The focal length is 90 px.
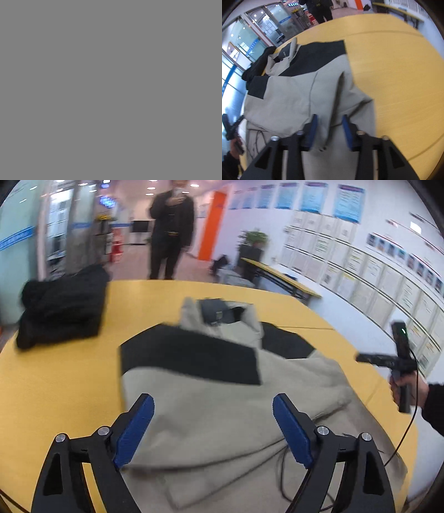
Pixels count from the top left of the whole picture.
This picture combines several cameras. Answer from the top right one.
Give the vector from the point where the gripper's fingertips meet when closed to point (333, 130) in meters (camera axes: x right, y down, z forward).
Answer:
(0.005, 0.023, 0.003)

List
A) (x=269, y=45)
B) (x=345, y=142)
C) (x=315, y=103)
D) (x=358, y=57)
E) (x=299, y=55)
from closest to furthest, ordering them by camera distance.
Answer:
(x=345, y=142), (x=315, y=103), (x=358, y=57), (x=299, y=55), (x=269, y=45)

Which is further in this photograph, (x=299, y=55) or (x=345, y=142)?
(x=299, y=55)

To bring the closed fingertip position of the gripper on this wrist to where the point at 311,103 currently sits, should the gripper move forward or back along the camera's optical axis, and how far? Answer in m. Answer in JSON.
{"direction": "forward", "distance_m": 0.026}

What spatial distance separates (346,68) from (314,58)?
0.369 ft

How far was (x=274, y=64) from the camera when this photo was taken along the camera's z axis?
345 millimetres

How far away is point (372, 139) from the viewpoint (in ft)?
0.223

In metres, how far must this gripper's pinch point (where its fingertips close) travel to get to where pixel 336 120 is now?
0.013

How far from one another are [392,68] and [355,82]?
95mm

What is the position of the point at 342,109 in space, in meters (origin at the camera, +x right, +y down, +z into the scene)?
(0.021, 0.024, 0.135)

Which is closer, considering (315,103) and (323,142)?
(323,142)

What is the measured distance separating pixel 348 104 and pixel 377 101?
0.181 ft

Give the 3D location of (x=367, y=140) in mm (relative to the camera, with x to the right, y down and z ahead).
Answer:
(33, 41, 62)

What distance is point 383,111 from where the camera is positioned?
123mm

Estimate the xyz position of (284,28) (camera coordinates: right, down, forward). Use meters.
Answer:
(-1.656, -2.406, 2.030)

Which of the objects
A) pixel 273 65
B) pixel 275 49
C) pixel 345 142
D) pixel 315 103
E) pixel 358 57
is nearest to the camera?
pixel 345 142

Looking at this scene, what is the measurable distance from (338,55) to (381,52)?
4.74 inches

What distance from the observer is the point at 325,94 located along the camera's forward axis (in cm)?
14.7

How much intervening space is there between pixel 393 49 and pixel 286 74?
0.349m

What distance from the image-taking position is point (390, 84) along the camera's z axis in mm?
136

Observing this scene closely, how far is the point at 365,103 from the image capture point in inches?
5.21

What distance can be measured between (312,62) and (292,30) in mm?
3718

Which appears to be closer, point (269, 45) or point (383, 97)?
point (383, 97)

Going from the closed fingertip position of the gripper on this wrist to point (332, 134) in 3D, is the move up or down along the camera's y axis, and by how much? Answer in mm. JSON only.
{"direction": "down", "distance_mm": 30}

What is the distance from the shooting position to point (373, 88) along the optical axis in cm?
14.7

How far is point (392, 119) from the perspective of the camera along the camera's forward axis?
110 mm

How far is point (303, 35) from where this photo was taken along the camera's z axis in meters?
0.453
